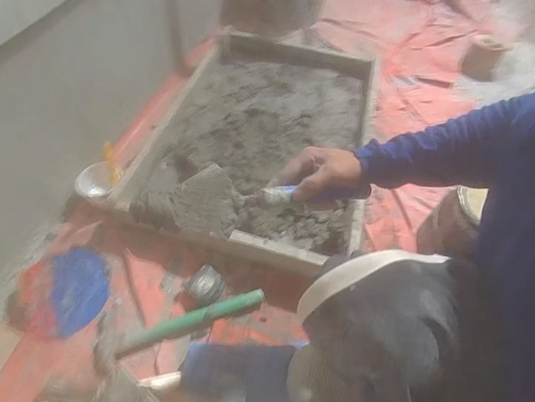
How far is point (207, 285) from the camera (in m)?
0.622
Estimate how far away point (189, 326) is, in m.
0.598
